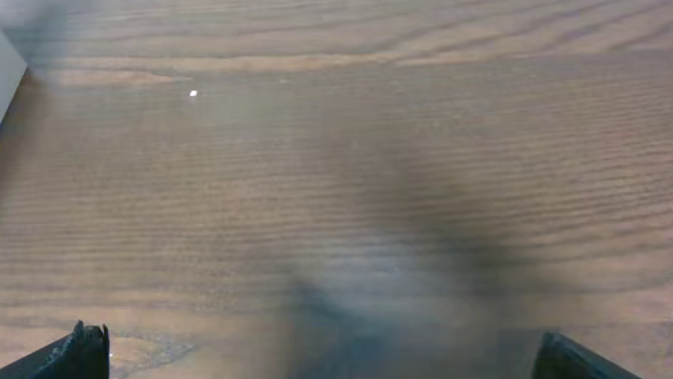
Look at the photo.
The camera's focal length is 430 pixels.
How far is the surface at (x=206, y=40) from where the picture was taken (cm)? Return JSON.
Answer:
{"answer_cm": 32.2}
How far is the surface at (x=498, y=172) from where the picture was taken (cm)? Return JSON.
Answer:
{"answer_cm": 24.3}
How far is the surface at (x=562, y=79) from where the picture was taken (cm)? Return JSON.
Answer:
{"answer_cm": 28.3}
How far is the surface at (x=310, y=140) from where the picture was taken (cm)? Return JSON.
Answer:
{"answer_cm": 26.1}
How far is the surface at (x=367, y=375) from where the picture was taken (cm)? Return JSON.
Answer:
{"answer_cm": 18.4}
